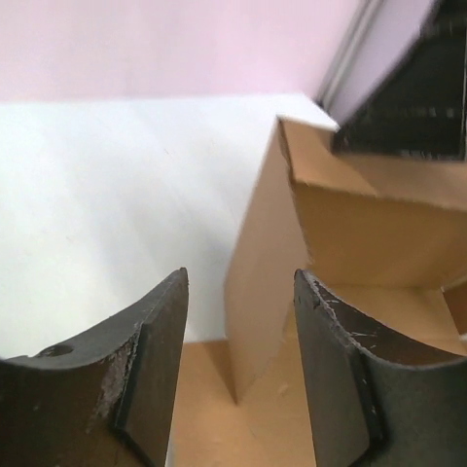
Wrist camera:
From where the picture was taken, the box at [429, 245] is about three hundred fifty-eight millimetres away.
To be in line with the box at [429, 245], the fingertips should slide one hundred seventy-six millimetres to the right.
